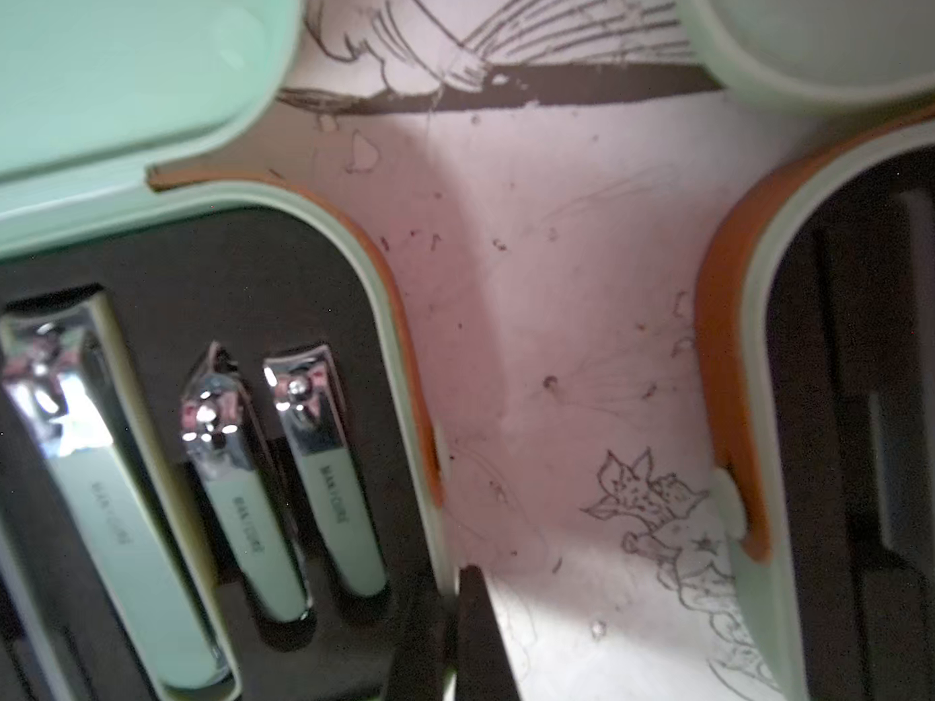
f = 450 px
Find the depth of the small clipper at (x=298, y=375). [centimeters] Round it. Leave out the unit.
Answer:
8
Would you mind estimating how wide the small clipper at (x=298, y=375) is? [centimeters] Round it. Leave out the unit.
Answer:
1
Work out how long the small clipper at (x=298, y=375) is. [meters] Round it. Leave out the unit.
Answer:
0.05
